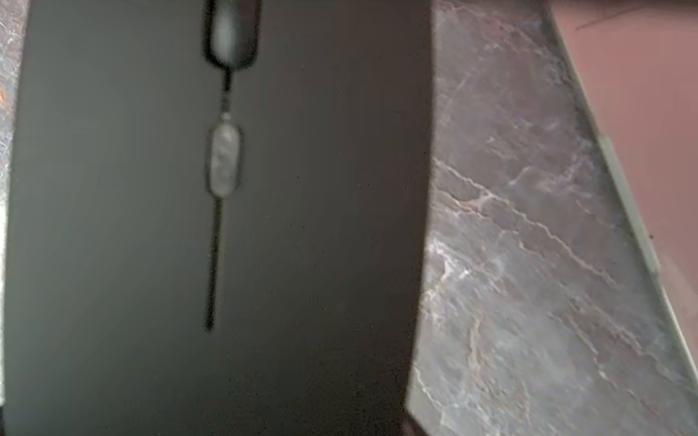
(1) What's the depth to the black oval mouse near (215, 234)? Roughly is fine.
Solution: 3 in.
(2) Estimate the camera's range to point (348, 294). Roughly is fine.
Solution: 3 in.
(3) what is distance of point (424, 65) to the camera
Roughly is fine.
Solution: 3 in.
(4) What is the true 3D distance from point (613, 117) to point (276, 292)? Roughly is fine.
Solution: 9 in.
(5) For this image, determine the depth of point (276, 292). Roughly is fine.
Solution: 3 in.
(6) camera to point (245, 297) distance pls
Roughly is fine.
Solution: 3 in.
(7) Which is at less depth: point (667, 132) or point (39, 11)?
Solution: Point (39, 11).
